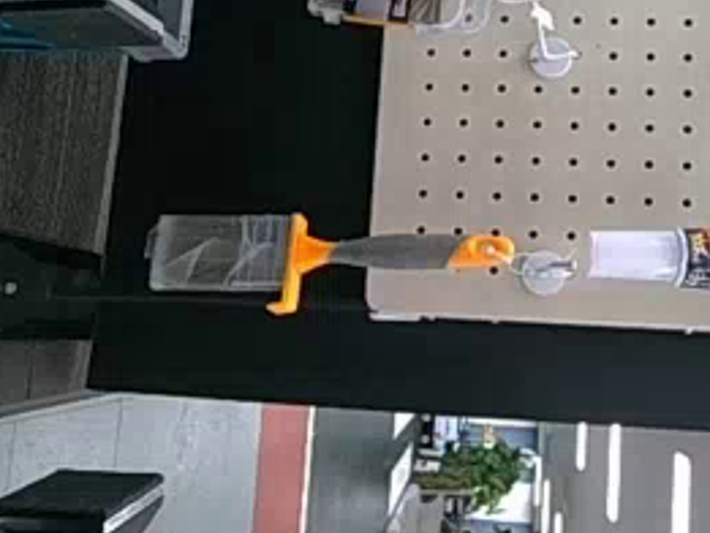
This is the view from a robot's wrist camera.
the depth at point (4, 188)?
0.51 meters
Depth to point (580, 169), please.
0.44 meters
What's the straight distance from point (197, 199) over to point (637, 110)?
0.38 meters
